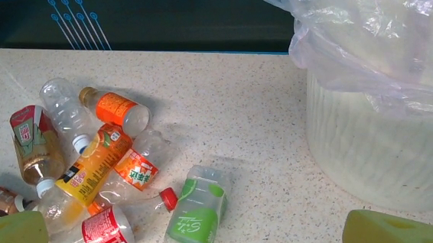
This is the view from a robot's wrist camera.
Do we move right or left to line up with the bag-lined bin at 372,142? Reply in plain English.
Answer: Confirmed: right.
how far forward must the claw go to be level with the bag-lined bin at 372,142
In inches, please. Reply in plain English.
Answer: About 6.5 inches.
